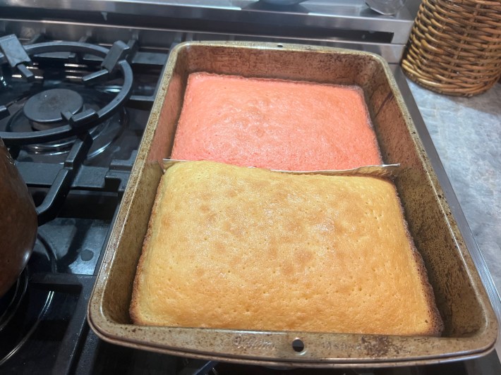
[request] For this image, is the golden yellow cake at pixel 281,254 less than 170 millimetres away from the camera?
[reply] No.
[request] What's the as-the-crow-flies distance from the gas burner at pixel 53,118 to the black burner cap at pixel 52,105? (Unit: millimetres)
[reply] 25 millimetres.
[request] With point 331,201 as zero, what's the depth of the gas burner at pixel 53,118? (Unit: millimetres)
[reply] 82 millimetres.
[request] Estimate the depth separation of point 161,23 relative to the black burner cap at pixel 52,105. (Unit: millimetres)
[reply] 103 millimetres.
